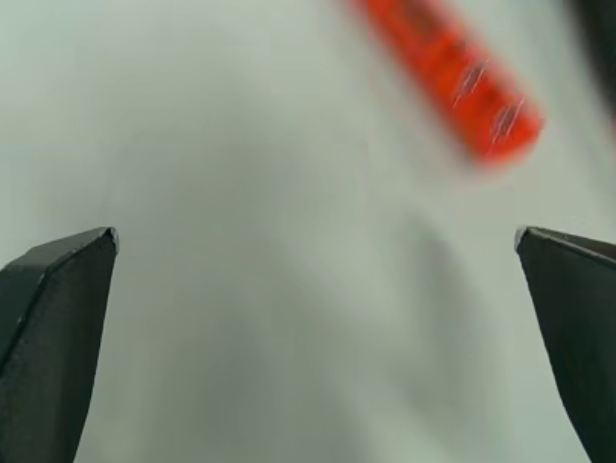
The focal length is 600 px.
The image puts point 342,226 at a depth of 14.7 centimeters.
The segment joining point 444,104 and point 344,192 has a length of 3.3 centimeters.
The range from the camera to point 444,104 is 15.1 centimeters.
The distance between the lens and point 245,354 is 13.2 centimeters.
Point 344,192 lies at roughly 14.9 centimeters from the camera.
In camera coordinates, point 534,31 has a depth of 16.9 centimeters.
